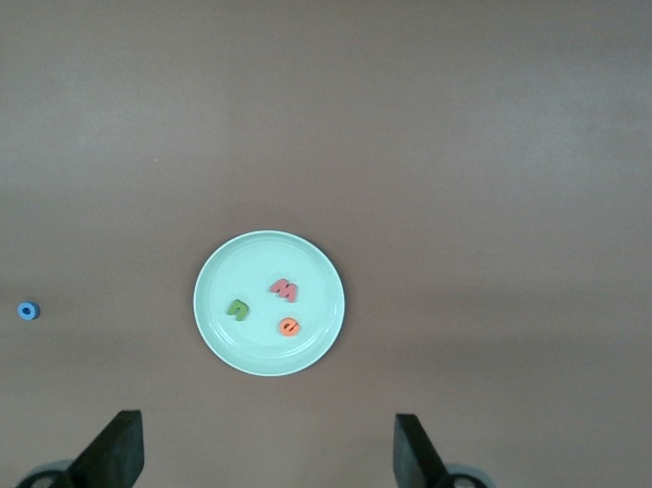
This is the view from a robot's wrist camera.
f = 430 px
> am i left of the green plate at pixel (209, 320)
No
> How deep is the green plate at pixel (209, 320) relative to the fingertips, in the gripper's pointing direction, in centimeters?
41.3 cm
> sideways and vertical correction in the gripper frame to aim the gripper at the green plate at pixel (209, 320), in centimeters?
Left 10.8 cm, then down 6.0 cm
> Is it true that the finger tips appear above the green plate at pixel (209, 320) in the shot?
No
